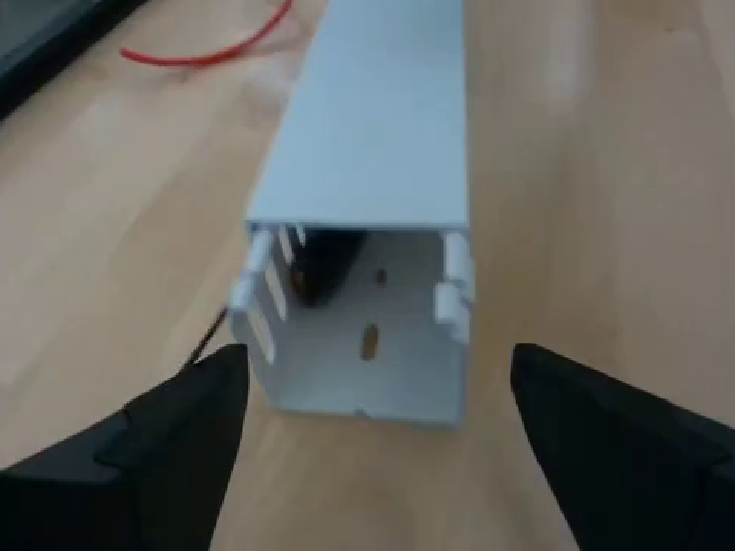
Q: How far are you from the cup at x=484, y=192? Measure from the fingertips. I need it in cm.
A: not in the image
